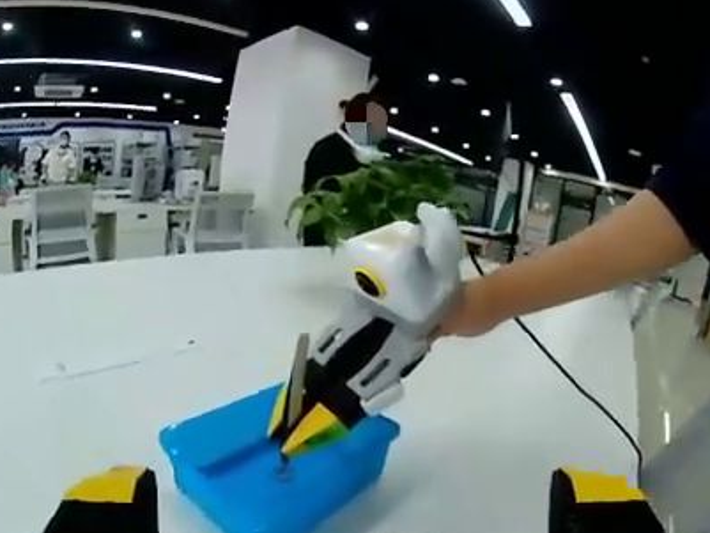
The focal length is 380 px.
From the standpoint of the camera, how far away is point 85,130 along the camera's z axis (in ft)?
14.207

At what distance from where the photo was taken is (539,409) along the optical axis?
1.423ft

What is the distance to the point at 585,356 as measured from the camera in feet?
2.149

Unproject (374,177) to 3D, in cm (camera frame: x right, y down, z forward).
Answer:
(4.4, -20.3, 84.0)

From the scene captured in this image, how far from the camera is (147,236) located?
239.5 cm

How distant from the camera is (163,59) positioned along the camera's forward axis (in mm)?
3957

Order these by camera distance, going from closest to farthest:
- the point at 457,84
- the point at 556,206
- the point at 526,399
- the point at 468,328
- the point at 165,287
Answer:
the point at 468,328 → the point at 526,399 → the point at 165,287 → the point at 457,84 → the point at 556,206

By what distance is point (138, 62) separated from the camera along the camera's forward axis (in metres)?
3.826

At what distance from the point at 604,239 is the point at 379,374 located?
0.214 meters

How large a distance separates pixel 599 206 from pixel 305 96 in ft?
14.670

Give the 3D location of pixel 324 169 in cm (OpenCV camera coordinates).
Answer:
(-13.5, -44.4, 165.9)

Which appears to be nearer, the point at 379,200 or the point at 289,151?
the point at 379,200

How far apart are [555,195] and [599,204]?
733mm

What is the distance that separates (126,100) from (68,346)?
5.974m

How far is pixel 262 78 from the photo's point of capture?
3.337 meters

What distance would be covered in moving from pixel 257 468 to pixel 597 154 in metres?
6.018

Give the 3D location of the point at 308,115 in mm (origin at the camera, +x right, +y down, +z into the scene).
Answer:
(-432, -1447, 3362)

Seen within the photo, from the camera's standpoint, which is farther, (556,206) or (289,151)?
(556,206)

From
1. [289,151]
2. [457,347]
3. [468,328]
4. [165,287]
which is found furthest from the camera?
[289,151]

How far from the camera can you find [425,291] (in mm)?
241

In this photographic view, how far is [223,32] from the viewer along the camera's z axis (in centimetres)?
345.3

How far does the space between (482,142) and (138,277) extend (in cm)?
533.4

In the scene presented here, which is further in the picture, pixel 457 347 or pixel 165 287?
pixel 165 287
